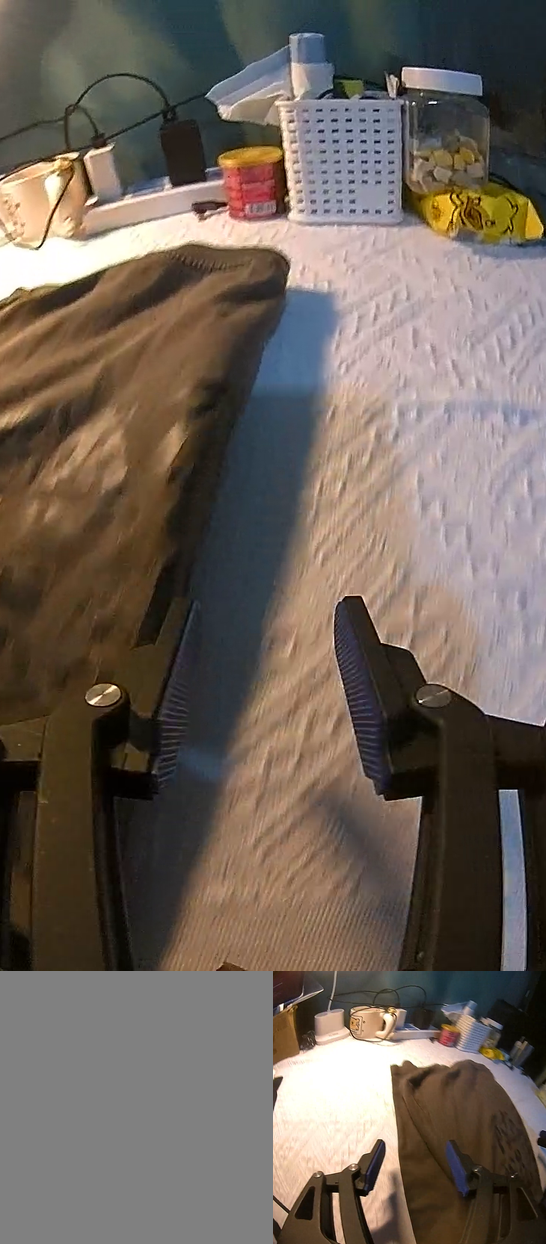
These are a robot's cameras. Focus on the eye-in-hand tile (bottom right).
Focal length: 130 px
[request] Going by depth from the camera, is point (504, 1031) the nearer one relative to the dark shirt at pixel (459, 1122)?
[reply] No
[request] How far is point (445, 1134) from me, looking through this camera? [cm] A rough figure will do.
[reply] Around 15 centimeters
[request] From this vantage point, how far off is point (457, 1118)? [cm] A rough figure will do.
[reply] Around 17 centimeters
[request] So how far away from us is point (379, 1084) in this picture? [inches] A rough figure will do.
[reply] Around 8 inches
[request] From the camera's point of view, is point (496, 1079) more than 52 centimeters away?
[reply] No
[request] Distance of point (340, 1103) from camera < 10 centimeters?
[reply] No
